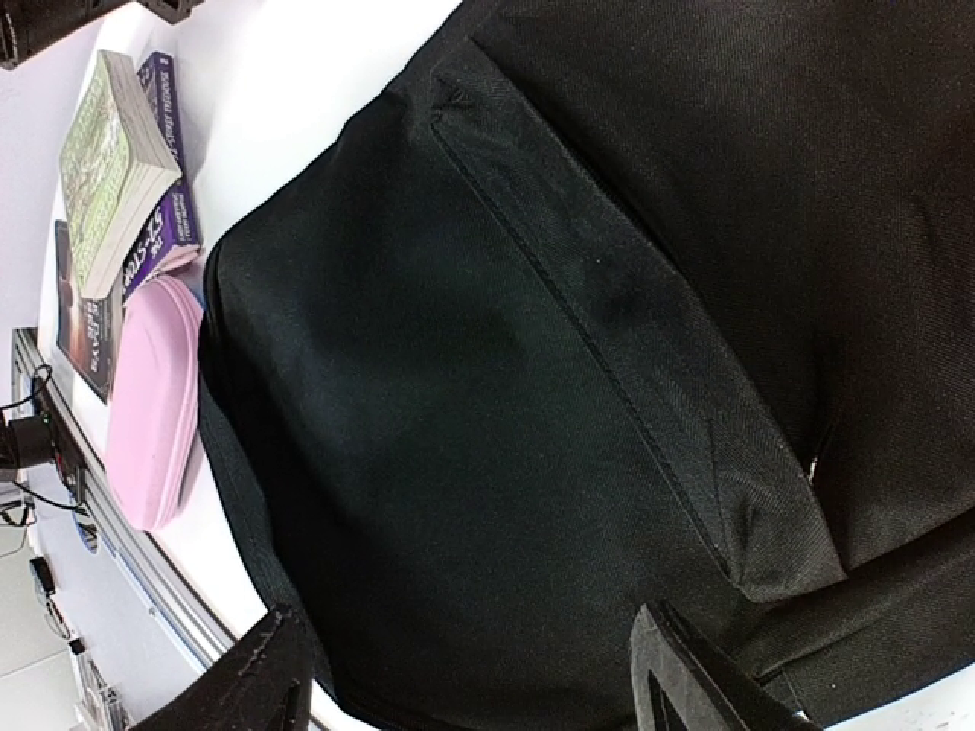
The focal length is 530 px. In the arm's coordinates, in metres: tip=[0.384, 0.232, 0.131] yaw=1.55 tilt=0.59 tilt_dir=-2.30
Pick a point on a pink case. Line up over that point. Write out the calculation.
Pink case: at (154, 395)
Spot straight below the gripper: (616, 476)
Gap right in the picture ~ -0.291 m
Gap up in the picture ~ 0.015 m
Picture right, in the arm's axes = (cos(yaw), sin(yaw)) = (cos(1.55), sin(1.55)) = (0.021, 1.000)
Picture up, in the arm's axes = (-sin(yaw), cos(yaw)) = (-1.000, 0.021)
Move = gap right * picture right + gap up * picture up = -0.291 * (0.021, 1.000) + 0.015 * (-1.000, 0.021) = (-0.021, -0.291) m
Goal = tip + move = (0.384, 0.232) + (-0.021, -0.291) = (0.363, -0.059) m
Distance to move = sqrt((-0.021)**2 + (-0.291)**2) = 0.292 m
Lined up before moving (within 0.02 m)? 0.292 >= 0.02, so no
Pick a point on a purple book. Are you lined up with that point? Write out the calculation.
Purple book: at (168, 244)
Spot straight below the gripper: (616, 476)
Gap right in the picture ~ -0.303 m
Gap up in the picture ~ 0.119 m
Picture right, in the arm's axes = (cos(yaw), sin(yaw)) = (cos(1.55), sin(1.55)) = (0.021, 1.000)
Picture up, in the arm's axes = (-sin(yaw), cos(yaw)) = (-1.000, 0.021)
Move = gap right * picture right + gap up * picture up = -0.303 * (0.021, 1.000) + 0.119 * (-1.000, 0.021) = (-0.125, -0.301) m
Goal = tip + move = (0.384, 0.232) + (-0.125, -0.301) = (0.259, -0.069) m
Distance to move = sqrt((-0.125)**2 + (-0.301)**2) = 0.326 m
Lined up (within 0.02 m)? 0.326 >= 0.02, so no
